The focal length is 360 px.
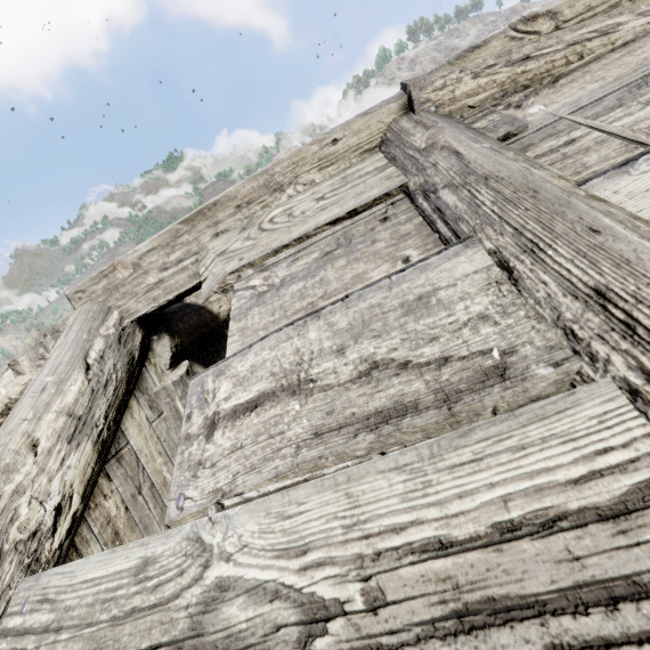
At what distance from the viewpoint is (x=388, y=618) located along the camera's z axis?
65cm

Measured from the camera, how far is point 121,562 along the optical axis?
1.02m

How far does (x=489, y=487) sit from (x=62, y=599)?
48.3 inches

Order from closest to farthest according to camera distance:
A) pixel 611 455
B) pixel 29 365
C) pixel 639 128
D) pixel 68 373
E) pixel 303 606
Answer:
pixel 611 455 → pixel 303 606 → pixel 639 128 → pixel 68 373 → pixel 29 365

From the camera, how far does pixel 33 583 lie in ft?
3.73

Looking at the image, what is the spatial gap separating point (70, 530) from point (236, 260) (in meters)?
1.52

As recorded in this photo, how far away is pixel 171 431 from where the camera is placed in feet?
8.70

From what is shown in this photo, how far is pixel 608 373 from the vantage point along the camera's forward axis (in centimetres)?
73

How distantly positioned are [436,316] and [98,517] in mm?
2005

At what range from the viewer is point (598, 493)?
2.05 ft

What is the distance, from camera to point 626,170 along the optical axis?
3.44ft

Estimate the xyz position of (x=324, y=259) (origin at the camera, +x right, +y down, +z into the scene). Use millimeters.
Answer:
(-4, -292, 1614)

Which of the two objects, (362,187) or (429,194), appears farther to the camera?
(362,187)

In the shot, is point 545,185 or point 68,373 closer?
point 545,185

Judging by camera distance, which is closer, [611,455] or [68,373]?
[611,455]

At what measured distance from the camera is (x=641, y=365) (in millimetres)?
684

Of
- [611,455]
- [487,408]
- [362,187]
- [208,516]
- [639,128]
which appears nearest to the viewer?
[611,455]

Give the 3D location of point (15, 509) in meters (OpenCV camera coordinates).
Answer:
(-1.32, 0.78, 1.52)

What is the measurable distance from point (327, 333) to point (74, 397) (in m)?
1.64

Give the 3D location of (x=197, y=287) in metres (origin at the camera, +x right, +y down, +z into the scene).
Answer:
(-0.94, -0.28, 2.66)

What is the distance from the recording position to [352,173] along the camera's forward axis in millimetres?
2007

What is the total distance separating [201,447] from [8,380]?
9.96ft

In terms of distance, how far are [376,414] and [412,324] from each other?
29 centimetres
